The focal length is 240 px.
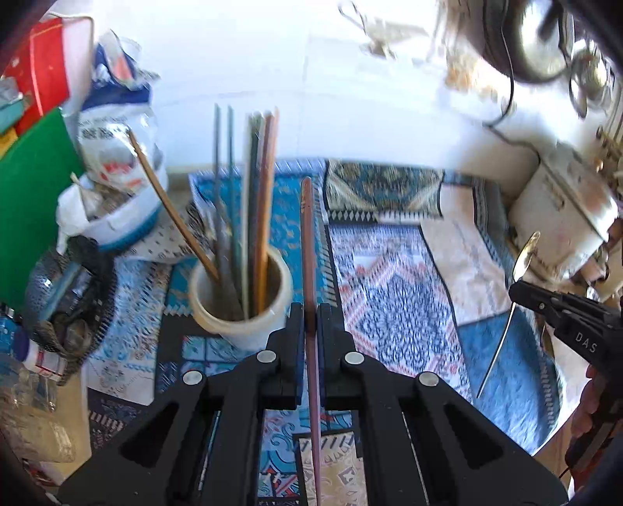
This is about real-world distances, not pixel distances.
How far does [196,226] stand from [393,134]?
0.354 metres

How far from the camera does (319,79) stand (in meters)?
0.278

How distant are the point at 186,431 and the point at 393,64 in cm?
41.0

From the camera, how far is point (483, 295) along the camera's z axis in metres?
0.325

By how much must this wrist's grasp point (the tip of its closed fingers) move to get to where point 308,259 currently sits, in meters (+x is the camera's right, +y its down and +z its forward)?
(-0.002, -0.030, 0.004)

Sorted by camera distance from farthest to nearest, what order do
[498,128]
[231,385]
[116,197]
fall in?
[498,128]
[116,197]
[231,385]

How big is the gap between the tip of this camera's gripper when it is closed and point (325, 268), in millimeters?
198

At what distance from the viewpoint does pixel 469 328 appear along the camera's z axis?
28.9cm

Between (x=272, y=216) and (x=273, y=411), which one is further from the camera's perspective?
(x=272, y=216)

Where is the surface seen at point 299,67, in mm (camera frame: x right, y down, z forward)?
(-18, -254, 261)

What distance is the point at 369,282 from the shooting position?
32.1 cm

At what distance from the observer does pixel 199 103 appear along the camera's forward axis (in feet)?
0.925

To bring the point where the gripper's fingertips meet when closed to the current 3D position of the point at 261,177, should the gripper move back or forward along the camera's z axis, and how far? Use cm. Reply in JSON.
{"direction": "forward", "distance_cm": 6.7}

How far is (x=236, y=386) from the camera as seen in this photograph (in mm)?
64

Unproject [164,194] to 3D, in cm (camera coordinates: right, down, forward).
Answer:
(-11.2, -4.3, 15.4)

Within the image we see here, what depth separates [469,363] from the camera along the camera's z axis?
0.839 feet

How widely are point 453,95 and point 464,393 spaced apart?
45.3 centimetres

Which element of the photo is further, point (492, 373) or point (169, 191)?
point (169, 191)

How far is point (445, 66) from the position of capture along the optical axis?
0.243m

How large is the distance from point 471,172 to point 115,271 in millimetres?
646

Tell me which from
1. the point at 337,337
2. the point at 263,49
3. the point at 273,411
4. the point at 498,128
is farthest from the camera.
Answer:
the point at 498,128

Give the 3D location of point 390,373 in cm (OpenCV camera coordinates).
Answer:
(2.6, 4.1, 6.9)

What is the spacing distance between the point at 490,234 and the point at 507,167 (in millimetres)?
169

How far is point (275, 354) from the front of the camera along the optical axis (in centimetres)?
7.9

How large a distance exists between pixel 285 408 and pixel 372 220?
360 millimetres

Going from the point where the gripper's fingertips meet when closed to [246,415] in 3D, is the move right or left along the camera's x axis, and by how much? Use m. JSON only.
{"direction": "left", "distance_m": 0.018}
